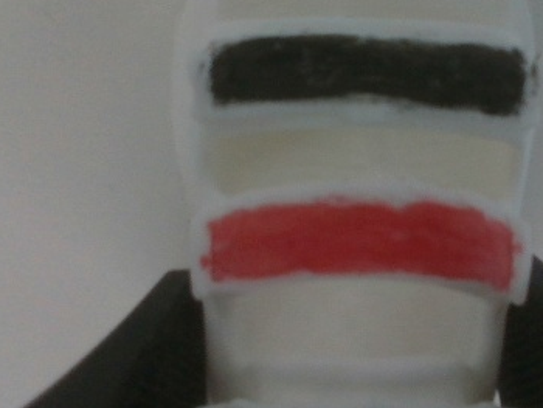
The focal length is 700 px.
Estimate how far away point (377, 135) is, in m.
0.085
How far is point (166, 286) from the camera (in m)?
0.110
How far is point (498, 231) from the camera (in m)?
0.120
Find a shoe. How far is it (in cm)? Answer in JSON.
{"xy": [356, 160], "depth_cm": 8.5}
